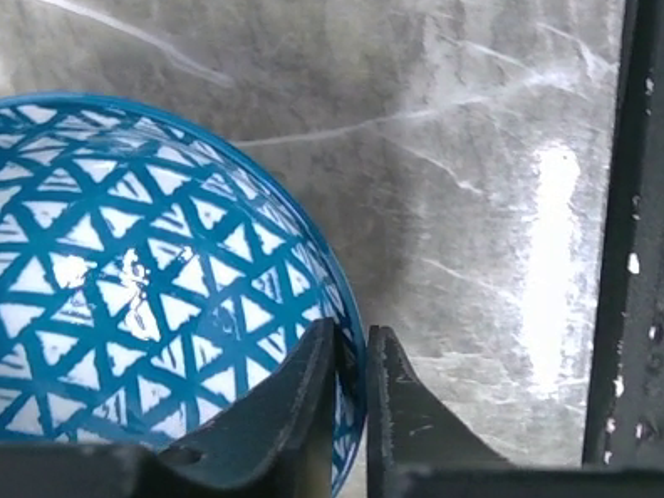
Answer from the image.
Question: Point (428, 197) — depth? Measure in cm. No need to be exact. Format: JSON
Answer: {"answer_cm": 18}

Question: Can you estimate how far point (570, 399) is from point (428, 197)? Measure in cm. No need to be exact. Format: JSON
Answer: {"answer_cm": 8}

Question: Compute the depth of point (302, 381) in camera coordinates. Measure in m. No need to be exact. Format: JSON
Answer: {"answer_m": 0.11}

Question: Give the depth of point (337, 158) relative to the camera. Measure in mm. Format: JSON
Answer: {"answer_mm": 183}

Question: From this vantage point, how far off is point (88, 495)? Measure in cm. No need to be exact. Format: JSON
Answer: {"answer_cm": 3}

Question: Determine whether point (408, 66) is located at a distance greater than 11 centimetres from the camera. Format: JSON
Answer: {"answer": true}

